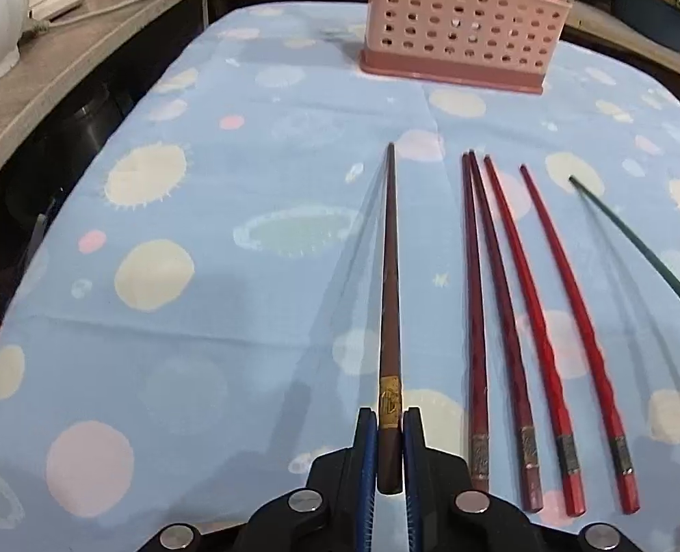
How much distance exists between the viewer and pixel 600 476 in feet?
0.501

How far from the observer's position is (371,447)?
100 millimetres

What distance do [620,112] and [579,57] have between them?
15.9cm

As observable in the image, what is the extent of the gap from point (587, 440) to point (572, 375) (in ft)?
0.117

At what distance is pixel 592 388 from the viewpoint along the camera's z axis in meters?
0.181

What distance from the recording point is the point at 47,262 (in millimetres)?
221

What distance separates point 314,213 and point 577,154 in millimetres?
228

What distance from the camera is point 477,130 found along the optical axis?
1.008 ft

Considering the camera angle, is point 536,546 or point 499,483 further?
point 499,483

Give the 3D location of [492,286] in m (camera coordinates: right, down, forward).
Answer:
(0.082, 0.005, 0.217)

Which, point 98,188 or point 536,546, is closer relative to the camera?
point 536,546

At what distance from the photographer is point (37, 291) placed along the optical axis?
20.8 cm

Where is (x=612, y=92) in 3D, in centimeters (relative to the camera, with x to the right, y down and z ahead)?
(32.6, -23.8, 40.4)

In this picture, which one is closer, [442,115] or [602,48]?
[442,115]

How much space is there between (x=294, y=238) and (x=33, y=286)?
0.554 feet

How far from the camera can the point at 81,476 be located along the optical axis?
14.9cm

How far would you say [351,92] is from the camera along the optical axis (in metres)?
0.334

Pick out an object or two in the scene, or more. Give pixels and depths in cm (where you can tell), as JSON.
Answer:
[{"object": "brown chopstick", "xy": [389, 291]}, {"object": "pink perforated utensil holder", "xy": [460, 27], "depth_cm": 31.5}, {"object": "light blue spotted cloth", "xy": [223, 303], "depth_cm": 20.7}, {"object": "wooden counter", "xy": [5, 98]}]
